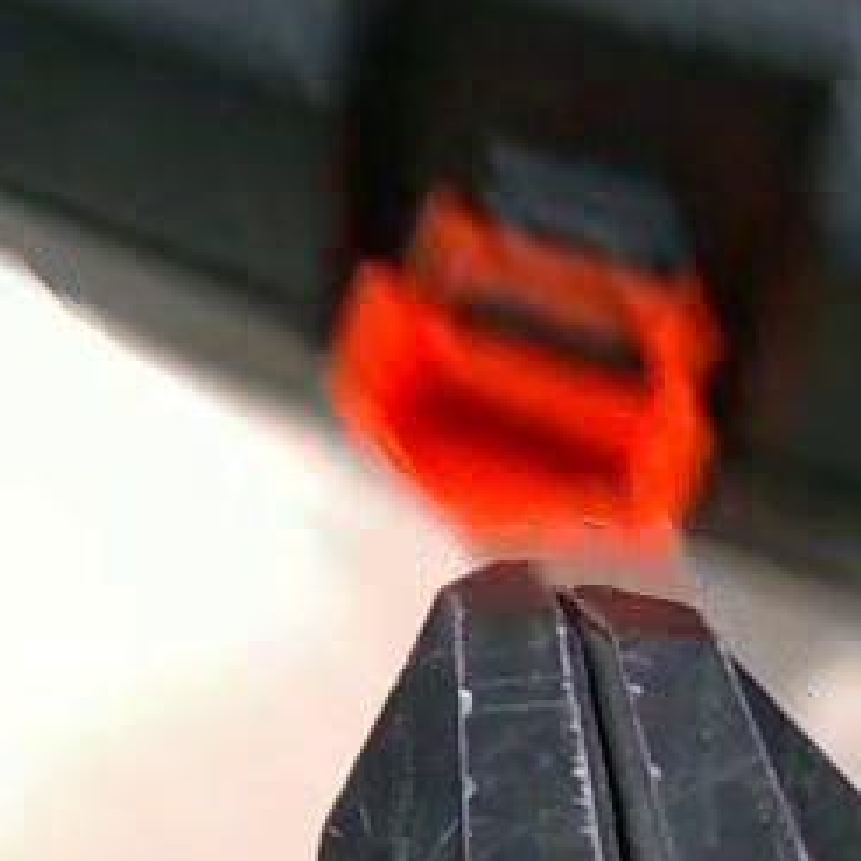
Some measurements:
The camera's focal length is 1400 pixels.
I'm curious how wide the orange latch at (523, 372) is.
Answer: 3.2 centimeters
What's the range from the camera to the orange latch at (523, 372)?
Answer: 11.3 centimeters
